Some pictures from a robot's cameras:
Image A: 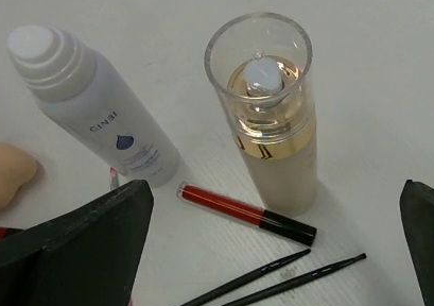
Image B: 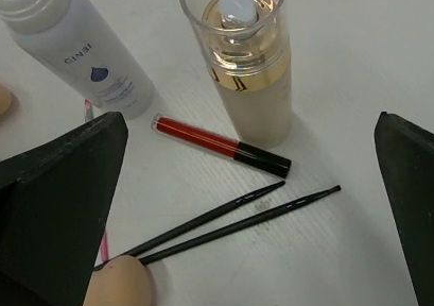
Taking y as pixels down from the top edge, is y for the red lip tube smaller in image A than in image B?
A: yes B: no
B
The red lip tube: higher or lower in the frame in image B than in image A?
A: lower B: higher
B
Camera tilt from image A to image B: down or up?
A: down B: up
A
